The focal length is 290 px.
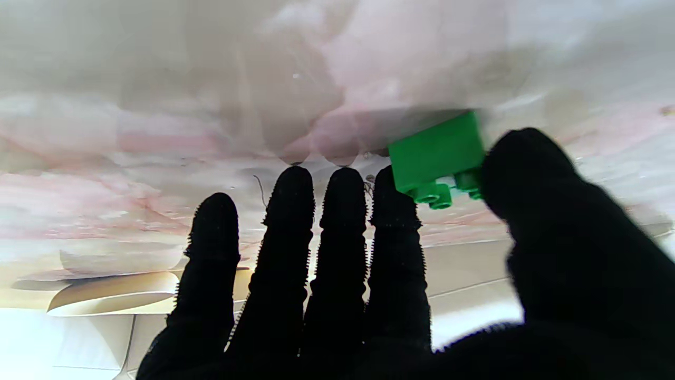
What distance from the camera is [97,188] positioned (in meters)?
0.133

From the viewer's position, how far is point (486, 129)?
11.0 centimetres

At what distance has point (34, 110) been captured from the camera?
0.080 m

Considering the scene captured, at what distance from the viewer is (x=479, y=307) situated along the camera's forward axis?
37.0 centimetres

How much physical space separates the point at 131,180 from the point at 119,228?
99mm

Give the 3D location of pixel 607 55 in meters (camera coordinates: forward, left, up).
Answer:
(0.077, -0.077, 0.036)

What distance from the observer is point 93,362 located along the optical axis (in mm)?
375

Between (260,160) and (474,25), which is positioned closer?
(474,25)

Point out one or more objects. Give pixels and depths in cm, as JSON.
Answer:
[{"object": "green brick", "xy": [437, 156], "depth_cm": 9.7}]

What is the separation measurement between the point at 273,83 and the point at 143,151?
2.44 inches

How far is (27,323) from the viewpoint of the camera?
0.400m

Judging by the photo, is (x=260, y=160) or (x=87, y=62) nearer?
(x=87, y=62)

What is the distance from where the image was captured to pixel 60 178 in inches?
4.75

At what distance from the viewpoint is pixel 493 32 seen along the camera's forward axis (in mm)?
67

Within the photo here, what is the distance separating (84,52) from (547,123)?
0.147 metres

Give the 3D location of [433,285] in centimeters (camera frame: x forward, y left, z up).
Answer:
(38.9, -14.4, -13.1)

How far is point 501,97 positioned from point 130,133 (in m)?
0.121

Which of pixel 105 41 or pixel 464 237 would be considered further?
pixel 464 237
